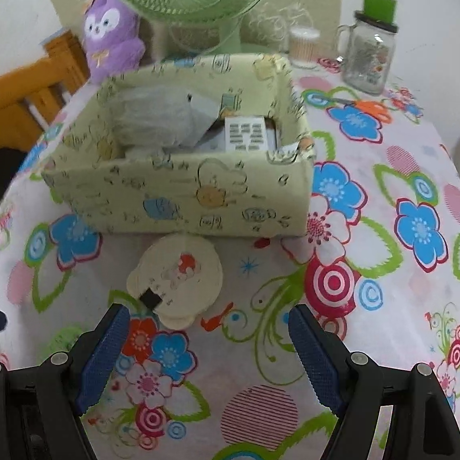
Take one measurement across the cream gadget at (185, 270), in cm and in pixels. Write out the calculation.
Physical span ≈ 6.2 cm
Edge pixels: (160, 297), (211, 243)
Span in pixels = √((211 - 160)² + (297 - 243)²) = 74 px
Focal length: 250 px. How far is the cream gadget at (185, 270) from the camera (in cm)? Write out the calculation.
Distance from the camera = focal length · physical span / span in pixels = 250 · 6.2 / 74 = 20.9 cm
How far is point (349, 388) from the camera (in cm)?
6.0
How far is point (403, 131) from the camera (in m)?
0.250
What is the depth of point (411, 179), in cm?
21.6
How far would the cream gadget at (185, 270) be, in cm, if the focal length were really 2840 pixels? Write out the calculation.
Distance from the camera = focal length · physical span / span in pixels = 2840 · 6.2 / 74 = 237.9 cm
